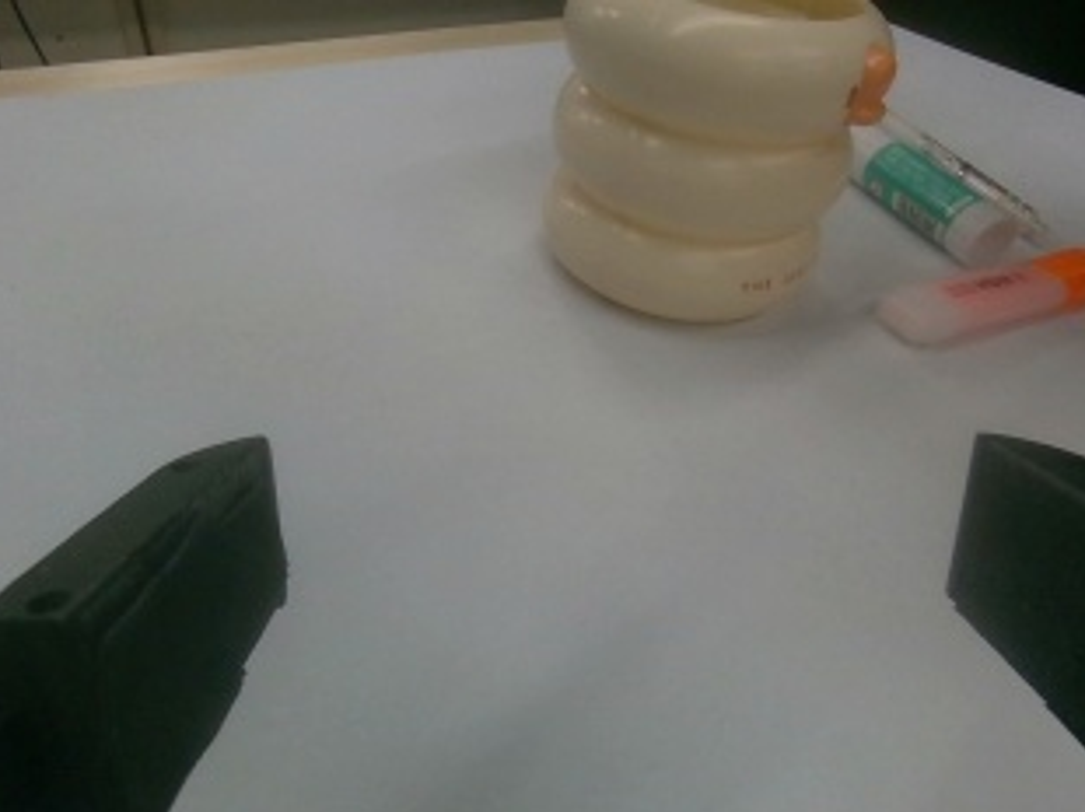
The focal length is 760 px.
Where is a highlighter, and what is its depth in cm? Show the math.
Location: (1002, 295)
Edge pixels: (993, 269), (1008, 327)
Apparent size = √((1008 - 993)² + (327 - 269)²) = 60 px
Physical size ≈ 2.3 cm
Depth = focal length × physical size / apparent size = 760 × 2.3 / 60 = 29.1 cm
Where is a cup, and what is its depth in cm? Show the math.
Location: (701, 159)
Edge pixels: (558, 161), (848, 161)
Apparent size = 848 - 558 = 290 px
Physical size ≈ 9.1 cm
Depth = focal length × physical size / apparent size = 760 × 9.1 / 290 = 23.8 cm
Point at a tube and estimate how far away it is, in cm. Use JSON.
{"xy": [936, 194], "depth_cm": 32.4}
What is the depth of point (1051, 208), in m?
0.378
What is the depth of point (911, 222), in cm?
33.5
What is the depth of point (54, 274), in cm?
24.9
